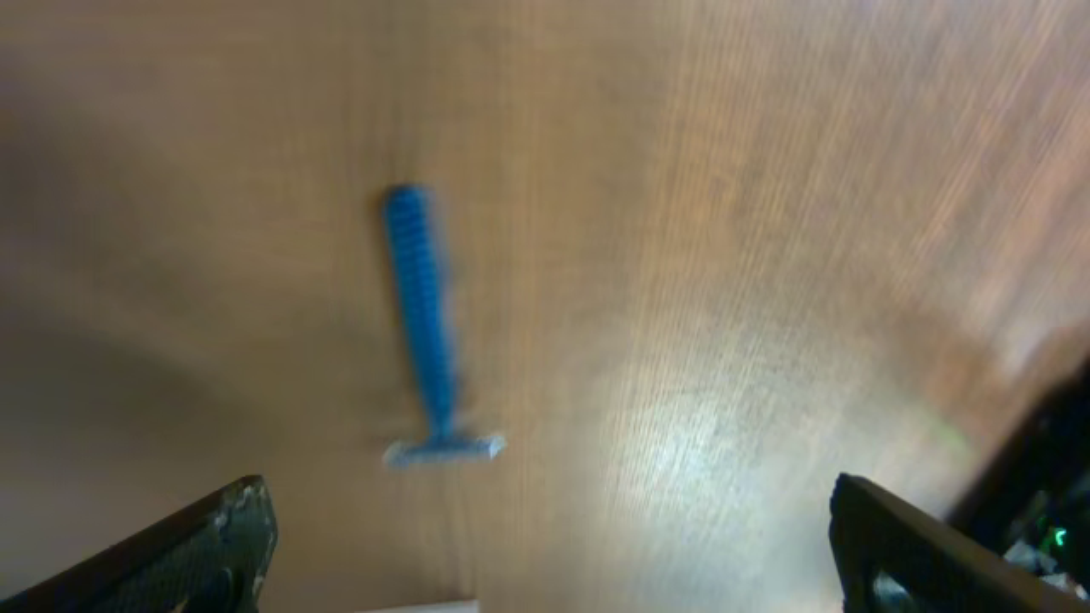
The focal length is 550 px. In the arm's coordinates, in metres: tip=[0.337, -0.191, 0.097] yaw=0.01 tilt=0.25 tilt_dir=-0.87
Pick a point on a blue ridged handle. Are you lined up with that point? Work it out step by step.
Blue ridged handle: at (414, 246)
Where the gripper would land: (490, 224)
Error right in the image: about -0.024 m
Error up in the image: about -0.005 m
Image right, in the arm's axes = (cos(yaw), sin(yaw)) = (cos(0.01), sin(0.01)) = (1.000, 0.010)
Image up, in the arm's axes = (-sin(yaw), cos(yaw)) = (-0.010, 1.000)
Move = error right * image right + error up * image up = -0.024 * (1.000, 0.010) + (-0.005) * (-0.010, 1.000) = (-0.024, -0.005) m
Target = tip + move = (0.337, -0.191) + (-0.024, -0.005) = (0.313, -0.196) m
Distance to move = sqrt((-0.024)^2 + (-0.005)^2) = 0.025 m
Lined up (within 0.02 m)? 0.025 >= 0.02, so no
